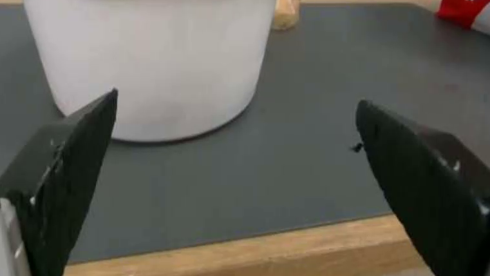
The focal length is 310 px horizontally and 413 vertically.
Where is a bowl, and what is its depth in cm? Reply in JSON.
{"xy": [147, 25], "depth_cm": 19.3}
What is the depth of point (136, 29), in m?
0.193
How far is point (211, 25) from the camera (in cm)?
20.9
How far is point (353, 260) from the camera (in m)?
0.180
